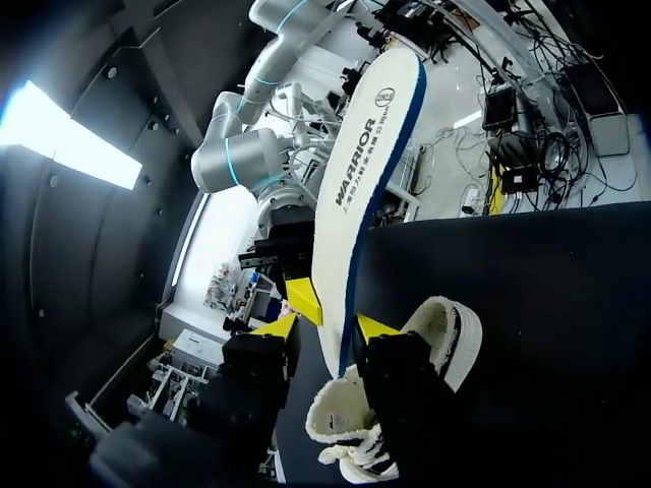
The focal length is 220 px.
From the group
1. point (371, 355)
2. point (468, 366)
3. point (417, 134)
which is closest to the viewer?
point (371, 355)

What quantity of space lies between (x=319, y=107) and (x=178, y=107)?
254.7cm

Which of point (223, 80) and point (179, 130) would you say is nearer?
point (179, 130)

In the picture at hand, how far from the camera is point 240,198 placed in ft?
14.266

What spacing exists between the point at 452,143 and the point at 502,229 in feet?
5.526

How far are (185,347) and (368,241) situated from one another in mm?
4132

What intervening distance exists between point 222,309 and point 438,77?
227.74 inches

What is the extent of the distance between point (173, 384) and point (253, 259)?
11.817ft

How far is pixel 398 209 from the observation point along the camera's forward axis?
171.9 centimetres

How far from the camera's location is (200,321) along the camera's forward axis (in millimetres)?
3834

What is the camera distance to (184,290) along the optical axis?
3962mm

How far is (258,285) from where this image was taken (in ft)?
14.231

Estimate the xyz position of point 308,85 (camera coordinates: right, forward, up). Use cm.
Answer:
(-44.8, 416.0, 364.9)

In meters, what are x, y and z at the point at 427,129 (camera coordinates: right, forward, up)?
(1.042, 1.855, 1.141)

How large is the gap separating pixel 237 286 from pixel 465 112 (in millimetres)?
4908

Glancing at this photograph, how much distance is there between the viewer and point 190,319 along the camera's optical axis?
146.12 inches

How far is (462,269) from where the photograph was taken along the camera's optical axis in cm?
21.7

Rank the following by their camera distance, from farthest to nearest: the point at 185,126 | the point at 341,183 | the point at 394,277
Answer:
the point at 185,126, the point at 394,277, the point at 341,183

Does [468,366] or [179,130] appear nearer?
[468,366]

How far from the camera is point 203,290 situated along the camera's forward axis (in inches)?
162.20

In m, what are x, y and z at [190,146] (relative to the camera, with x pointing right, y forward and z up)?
(-2.772, 3.422, 1.871)

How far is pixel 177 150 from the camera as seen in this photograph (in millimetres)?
3128

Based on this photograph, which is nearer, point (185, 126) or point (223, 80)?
point (185, 126)
